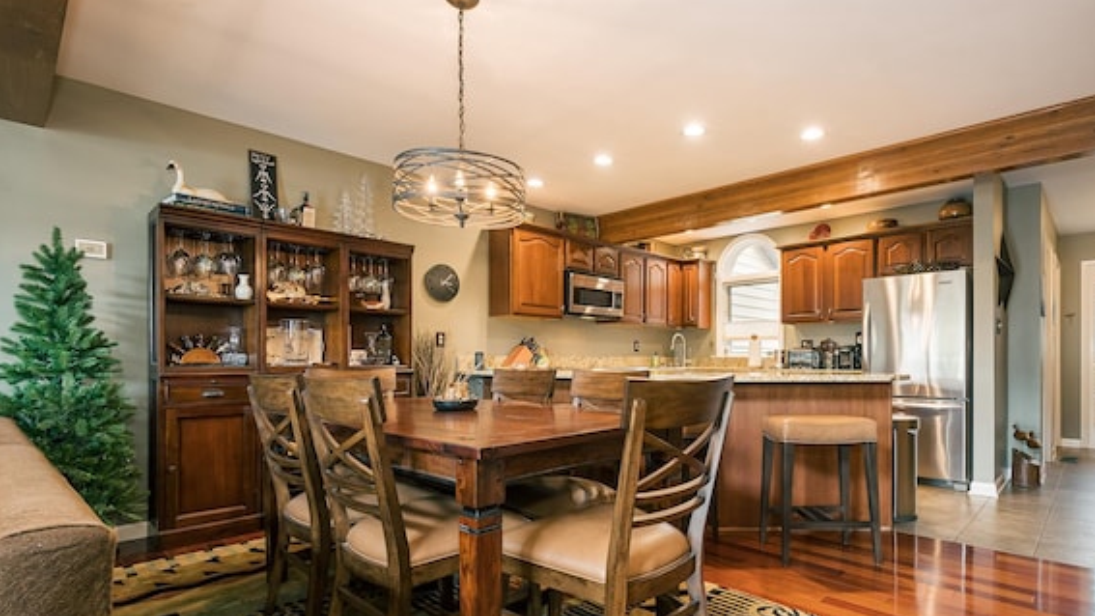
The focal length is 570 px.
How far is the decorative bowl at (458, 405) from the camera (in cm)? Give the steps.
Edges: (432, 405), (477, 405)
Actual size: about 19.1 cm
Size in the image = 477 - 432 = 45 px
Depth = focal length * actual size / size in the image = 570 * 19.1 / 45 = 241.9 cm
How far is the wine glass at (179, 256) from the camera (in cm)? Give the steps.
Edges: (177, 229), (180, 277)
Actual size: about 28.5 cm
Size in the image = sqrt((180 - 177)^2 + (277 - 229)^2) = 48 px
Depth = focal length * actual size / size in the image = 570 * 28.5 / 48 = 338.4 cm
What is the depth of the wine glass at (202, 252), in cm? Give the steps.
Edges: (201, 232), (204, 277)
Actual size: about 27.1 cm
Size in the image = sqrt((204 - 201)^2 + (277 - 232)^2) = 45 px
Depth = focal length * actual size / size in the image = 570 * 27.1 / 45 = 343.3 cm
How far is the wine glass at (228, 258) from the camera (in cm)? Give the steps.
Edges: (229, 235), (230, 280)
Actual size: about 28.7 cm
Size in the image = sqrt((230 - 229)^2 + (280 - 235)^2) = 45 px
Depth = focal length * actual size / size in the image = 570 * 28.7 / 45 = 363.5 cm
